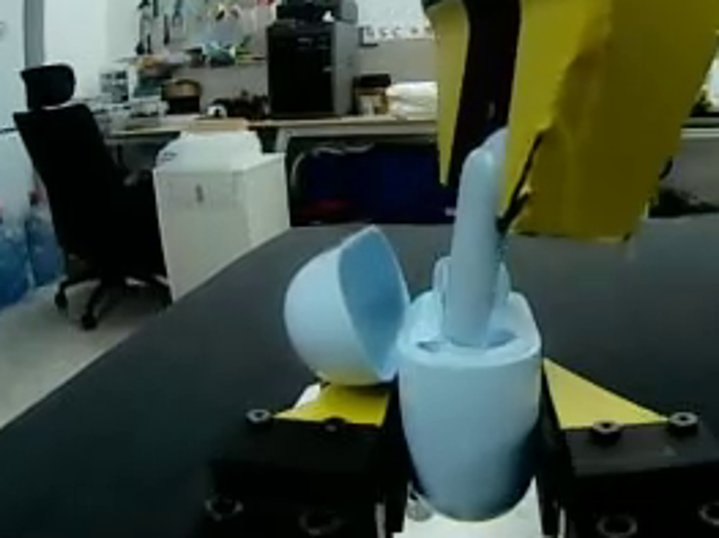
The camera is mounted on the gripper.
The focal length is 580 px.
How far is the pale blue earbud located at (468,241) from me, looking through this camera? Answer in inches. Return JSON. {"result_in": 3}
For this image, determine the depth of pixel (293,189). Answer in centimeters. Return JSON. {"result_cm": 296}
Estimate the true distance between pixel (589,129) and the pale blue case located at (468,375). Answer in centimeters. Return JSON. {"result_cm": 4}
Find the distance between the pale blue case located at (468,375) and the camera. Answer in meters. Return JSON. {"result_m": 0.08}
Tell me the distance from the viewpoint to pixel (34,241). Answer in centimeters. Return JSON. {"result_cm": 274}
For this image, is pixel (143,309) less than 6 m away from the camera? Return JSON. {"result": true}
